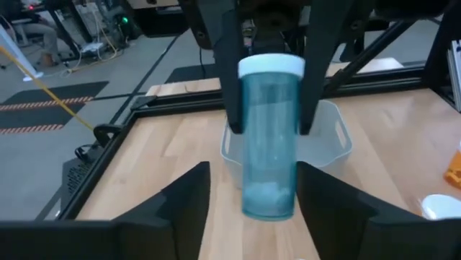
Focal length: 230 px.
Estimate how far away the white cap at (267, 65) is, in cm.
8.7
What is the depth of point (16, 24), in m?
3.903
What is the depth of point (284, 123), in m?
0.086
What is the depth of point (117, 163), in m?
0.501
